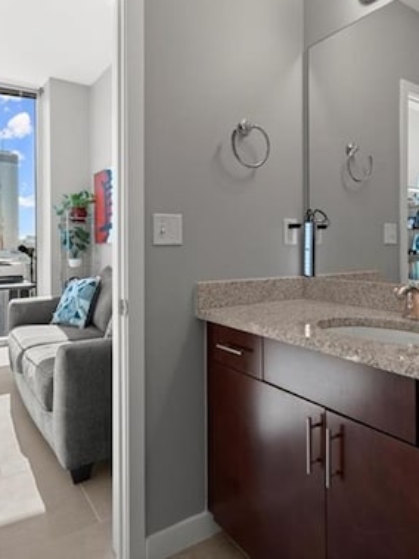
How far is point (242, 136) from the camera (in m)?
1.77
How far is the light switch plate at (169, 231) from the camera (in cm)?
159.1
